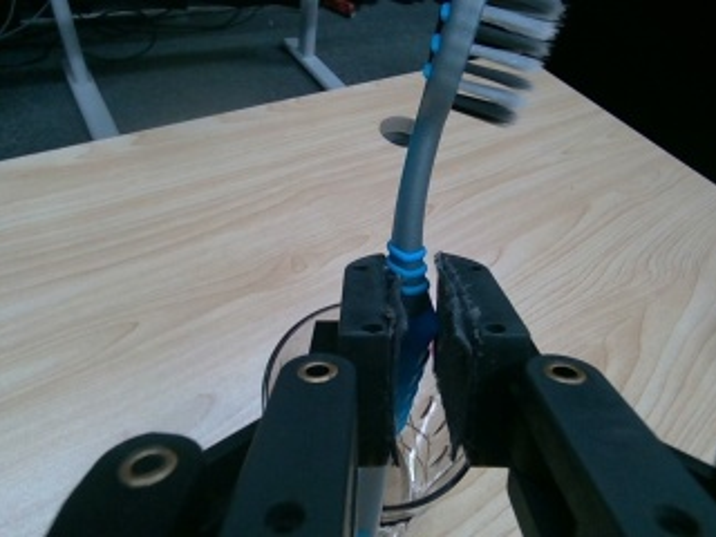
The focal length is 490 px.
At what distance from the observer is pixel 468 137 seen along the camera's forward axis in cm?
45.7

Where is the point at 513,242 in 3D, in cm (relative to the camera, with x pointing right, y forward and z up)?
(12.0, 37.3, 2.0)

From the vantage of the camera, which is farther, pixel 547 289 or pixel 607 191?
pixel 607 191

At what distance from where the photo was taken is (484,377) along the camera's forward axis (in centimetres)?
7.7

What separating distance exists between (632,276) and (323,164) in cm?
25.8

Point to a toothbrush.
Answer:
(412,202)

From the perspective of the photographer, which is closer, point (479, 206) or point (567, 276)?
point (567, 276)

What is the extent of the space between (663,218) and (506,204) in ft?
0.493

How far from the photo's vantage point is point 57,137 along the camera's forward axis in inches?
52.01

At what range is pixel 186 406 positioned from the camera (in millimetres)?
255

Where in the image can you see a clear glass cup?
[283, 359]

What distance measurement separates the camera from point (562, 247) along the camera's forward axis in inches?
14.88

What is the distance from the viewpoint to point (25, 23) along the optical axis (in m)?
1.584

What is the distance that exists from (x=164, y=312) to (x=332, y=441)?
0.836 feet

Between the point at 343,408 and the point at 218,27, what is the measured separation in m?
2.083

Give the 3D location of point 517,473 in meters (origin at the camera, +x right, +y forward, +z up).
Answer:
(0.025, 0.075, -0.032)

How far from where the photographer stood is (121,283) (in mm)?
296

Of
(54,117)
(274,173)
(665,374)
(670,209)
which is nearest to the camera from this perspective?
(665,374)

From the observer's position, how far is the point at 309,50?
5.764 feet
